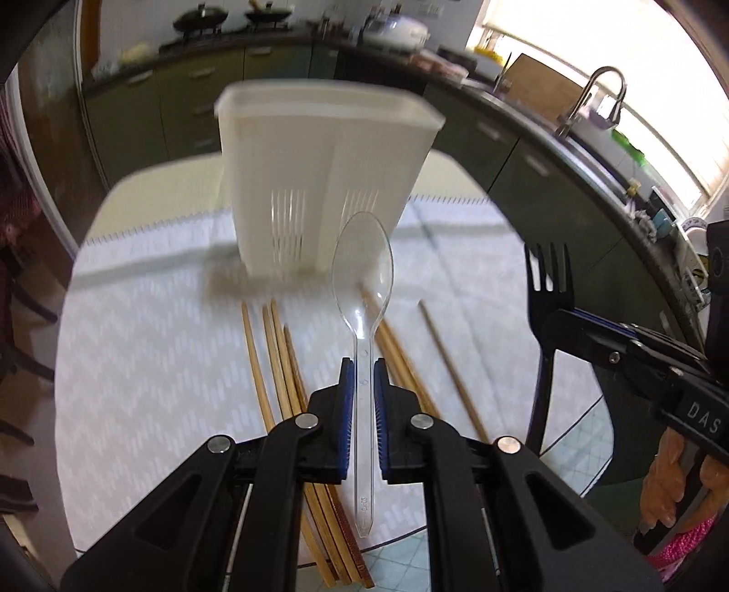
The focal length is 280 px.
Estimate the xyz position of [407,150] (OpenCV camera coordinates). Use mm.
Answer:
(30, -98, 165)

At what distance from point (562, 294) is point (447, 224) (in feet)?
0.83

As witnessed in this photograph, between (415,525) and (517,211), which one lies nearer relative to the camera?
(415,525)

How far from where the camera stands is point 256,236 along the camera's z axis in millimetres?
205

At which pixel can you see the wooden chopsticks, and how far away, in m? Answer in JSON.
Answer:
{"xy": [273, 359], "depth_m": 0.208}

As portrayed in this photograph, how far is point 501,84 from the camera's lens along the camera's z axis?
2.848 feet

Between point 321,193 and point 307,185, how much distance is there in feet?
0.04

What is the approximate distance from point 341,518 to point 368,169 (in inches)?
9.58

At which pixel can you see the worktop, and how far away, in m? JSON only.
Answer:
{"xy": [151, 345], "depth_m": 0.188}

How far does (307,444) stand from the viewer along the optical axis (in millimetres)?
73

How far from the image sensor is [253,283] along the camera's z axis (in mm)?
242

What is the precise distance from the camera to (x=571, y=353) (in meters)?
0.10

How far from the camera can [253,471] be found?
0.06 meters

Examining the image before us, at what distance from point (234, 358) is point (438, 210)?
306 millimetres

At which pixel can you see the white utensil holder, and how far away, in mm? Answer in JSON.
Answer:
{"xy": [326, 181], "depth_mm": 176}

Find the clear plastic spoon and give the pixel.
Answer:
(363, 291)

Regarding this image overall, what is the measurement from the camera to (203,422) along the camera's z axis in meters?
0.17

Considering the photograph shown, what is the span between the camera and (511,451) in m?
0.06

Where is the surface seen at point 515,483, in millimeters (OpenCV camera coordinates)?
(37, 45, 50)

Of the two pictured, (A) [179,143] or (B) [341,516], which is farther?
(A) [179,143]

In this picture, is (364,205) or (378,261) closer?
(378,261)
